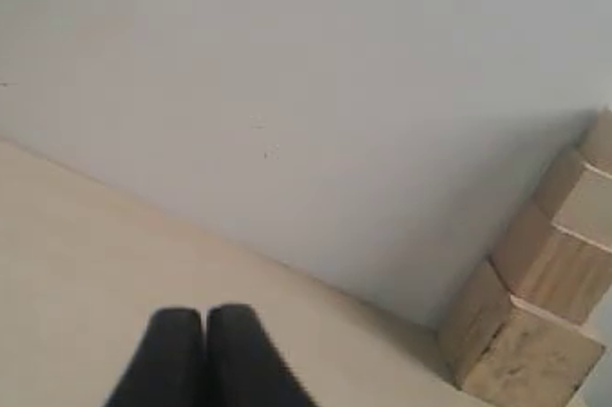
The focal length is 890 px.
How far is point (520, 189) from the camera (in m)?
0.664
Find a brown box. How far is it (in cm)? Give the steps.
Location: (511, 353)
Edge pixels: (480, 397), (541, 309)
Span in the image = √((541 - 480)² + (397 - 309)²) = 107 px
True span ≈ 8.1 cm
Depth = focal length · true span / span in the image = 890 · 8.1 / 107 = 67.4 cm
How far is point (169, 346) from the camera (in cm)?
10.3
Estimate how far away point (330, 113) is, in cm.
65.1
